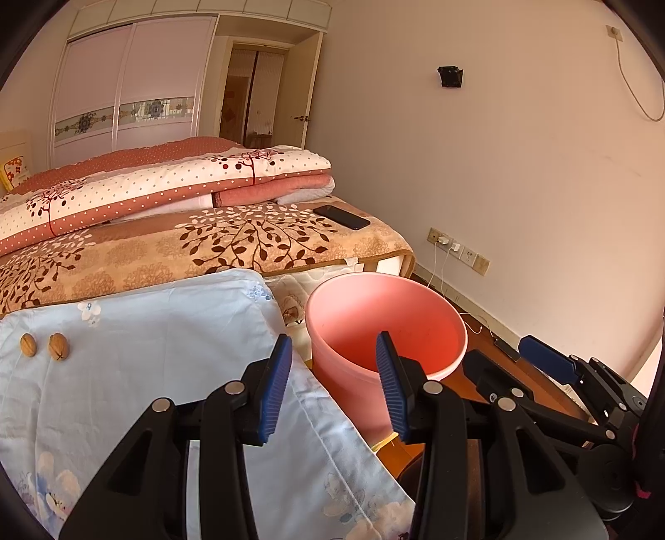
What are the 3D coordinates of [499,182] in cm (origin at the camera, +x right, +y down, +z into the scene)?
(83.4, -46.1, 103.3)

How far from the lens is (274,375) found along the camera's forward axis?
9.1 cm

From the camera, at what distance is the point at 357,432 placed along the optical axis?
0.21 m

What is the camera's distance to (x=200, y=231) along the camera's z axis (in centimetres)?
50.0

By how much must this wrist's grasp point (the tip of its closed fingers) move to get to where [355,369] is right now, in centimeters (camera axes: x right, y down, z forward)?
(2.3, 6.1, 11.3)

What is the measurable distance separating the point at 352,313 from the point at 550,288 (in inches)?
43.37

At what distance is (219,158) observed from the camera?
58.0cm

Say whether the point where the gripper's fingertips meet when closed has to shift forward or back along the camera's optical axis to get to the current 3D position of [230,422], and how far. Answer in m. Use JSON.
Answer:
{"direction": "back", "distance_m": 0.068}

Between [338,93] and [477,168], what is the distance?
4.980 feet

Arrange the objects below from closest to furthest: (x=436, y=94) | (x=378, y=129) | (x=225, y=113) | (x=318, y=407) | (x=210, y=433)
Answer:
(x=210, y=433) → (x=318, y=407) → (x=436, y=94) → (x=378, y=129) → (x=225, y=113)

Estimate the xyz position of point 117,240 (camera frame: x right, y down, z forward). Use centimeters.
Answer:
(-48.4, -7.6, 42.0)

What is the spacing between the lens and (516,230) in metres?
1.01

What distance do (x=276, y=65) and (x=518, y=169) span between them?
337.3 centimetres

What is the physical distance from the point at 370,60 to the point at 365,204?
1.24 m

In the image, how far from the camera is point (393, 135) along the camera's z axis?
5.047 ft

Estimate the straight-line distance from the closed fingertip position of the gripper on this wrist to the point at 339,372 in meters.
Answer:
0.15

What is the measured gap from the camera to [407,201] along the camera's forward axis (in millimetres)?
1568

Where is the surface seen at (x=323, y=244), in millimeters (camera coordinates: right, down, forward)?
(-23, -65, 563)

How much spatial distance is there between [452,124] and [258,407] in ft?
5.13

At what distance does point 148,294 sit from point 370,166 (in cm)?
178.5

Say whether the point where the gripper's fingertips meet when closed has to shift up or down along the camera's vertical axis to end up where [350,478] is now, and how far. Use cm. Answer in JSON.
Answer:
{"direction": "down", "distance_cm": 13.6}

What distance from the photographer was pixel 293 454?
0.18 metres

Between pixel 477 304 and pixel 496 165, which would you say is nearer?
pixel 496 165

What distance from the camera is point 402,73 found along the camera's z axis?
130.7 centimetres

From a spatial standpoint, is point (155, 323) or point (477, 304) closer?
point (155, 323)

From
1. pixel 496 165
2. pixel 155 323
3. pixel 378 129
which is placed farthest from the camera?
pixel 378 129

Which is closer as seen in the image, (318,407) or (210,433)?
(210,433)
